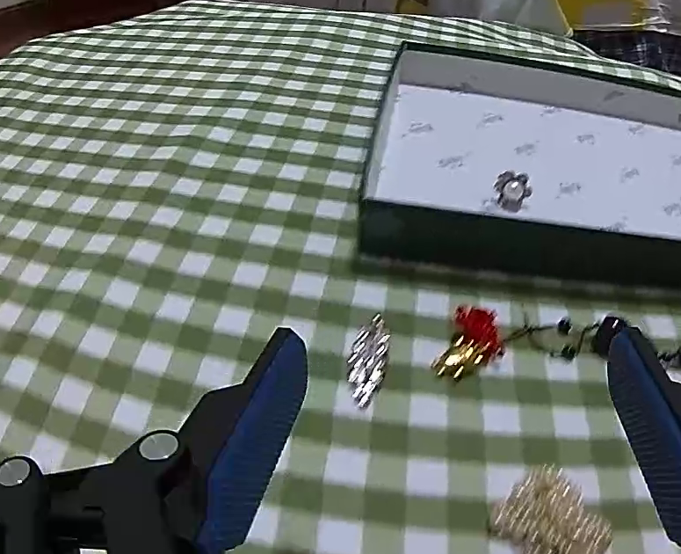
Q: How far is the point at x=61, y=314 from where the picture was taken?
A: 232 mm.
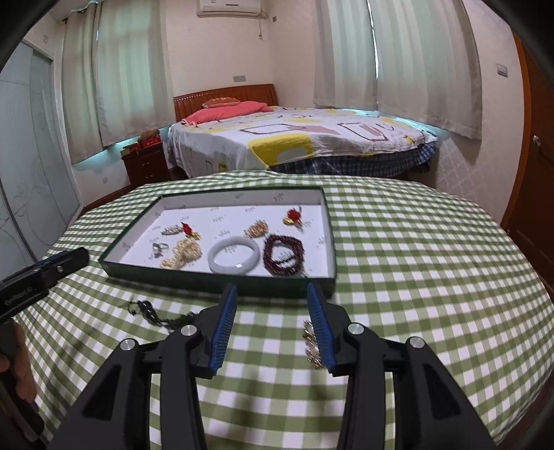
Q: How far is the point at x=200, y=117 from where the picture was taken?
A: 1807 mm.
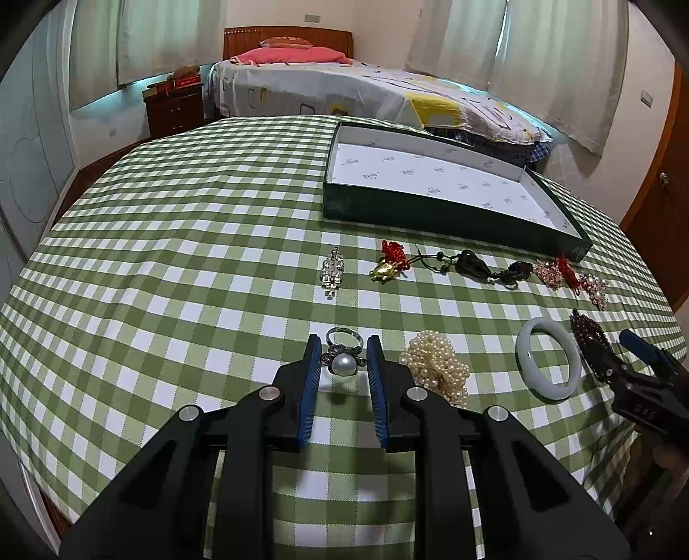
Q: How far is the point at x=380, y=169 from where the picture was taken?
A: 307 mm.
